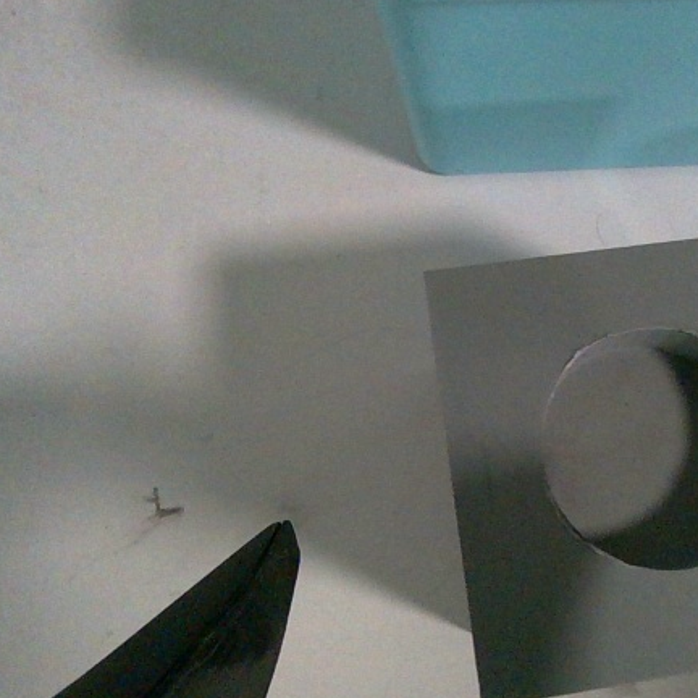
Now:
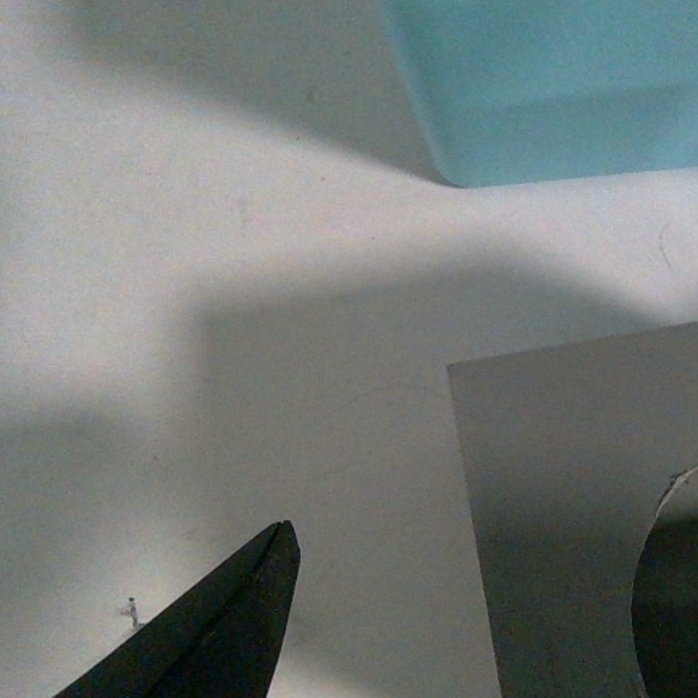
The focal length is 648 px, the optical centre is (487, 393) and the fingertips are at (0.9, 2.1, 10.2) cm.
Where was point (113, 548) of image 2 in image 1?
[142, 448]
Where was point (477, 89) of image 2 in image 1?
[453, 92]
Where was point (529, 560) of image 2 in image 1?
[476, 395]
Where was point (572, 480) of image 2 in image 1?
[506, 346]
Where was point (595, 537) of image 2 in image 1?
[521, 383]
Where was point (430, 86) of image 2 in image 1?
[417, 88]
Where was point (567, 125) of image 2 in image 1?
[523, 125]
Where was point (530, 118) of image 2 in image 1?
[494, 118]
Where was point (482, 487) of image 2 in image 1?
[445, 349]
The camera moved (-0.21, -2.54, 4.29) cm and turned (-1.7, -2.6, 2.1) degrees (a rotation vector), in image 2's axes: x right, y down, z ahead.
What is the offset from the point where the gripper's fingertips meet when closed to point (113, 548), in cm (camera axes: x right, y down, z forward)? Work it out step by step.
Same point in image 1: (142, 448)
Lens distortion: small
Corrected for the turn = (142, 448) rotated by (1.7, 2.6, -2.1) degrees = (181, 439)
Shift in y = 439 - 548 = -109 px
Pixels from centre = 439 - 393 = 46 px
Depth = (focal length × move down - pixels from centre × move ahead) / shift = (648 × (-2.54) - 46 × 4.29) / (-109) = (-1645.92 - 197.34) / (-109) = -1843.26 / (-109) = 16.9 cm
Right of the camera = (x - centre x) × depth / focal length = (113 - 487) × 16.9 / 648 = -9.8 cm
Down from the camera = (y - centre y) × depth / focal length = (548 - 393) × 16.9 / 648 = 4.0 cm
From the fingertips = (right, down, depth) - fingertips = (-9.8, 4.0, 16.9) - (0.9, 2.1, 10.2) = (-10.7, 1.9, 6.7) cm
Between the fingers? no
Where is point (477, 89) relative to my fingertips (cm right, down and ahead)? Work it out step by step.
Same point in image 1: (453, 92)
Lens distortion: small
Corrected for the turn = (453, 92) rotated by (1.7, 2.6, -2.1) degrees = (471, 70)
Shift in y = 70 - 89 = -19 px
Pixels from centre = 70 - 393 = -323 px
Depth = (focal length × move down - pixels from centre × move ahead) / shift = (648 × (-2.54) - (-323) × 4.29) / (-19) = (-1645.92 - (-1385.67)) / (-19) = -260.25 / (-19) = 13.7 cm
Right of the camera = (x - centre x) × depth / focal length = (477 - 487) × 13.7 / 648 = -0.2 cm
Down from the camera = (y - centre y) × depth / focal length = (89 - 393) × 13.7 / 648 = -6.4 cm
From the fingertips = (right, down, depth) - fingertips = (-0.2, -6.4, 13.7) - (0.9, 2.1, 10.2) = (-1.1, -8.5, 3.5) cm
Between the fingers? no
